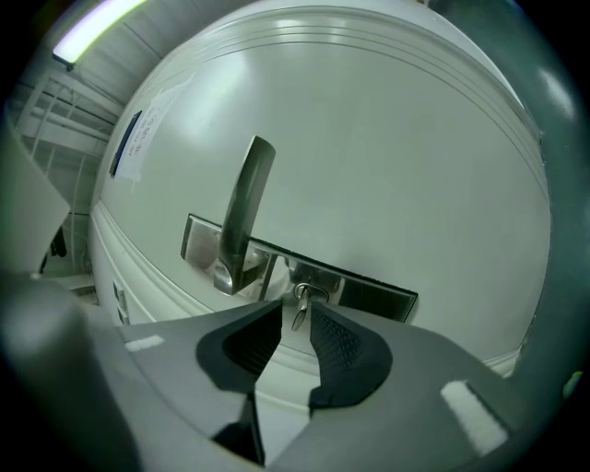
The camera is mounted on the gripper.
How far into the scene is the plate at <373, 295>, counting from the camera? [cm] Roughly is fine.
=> Roughly 13 centimeters
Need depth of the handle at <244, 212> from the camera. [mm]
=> Roughly 97 millimeters
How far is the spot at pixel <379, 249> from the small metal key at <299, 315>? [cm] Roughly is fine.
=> Roughly 11 centimeters
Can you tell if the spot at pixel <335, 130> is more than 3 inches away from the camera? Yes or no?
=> Yes
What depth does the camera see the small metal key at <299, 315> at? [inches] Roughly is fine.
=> Roughly 6 inches
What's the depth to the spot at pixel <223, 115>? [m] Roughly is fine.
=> Roughly 0.16 meters
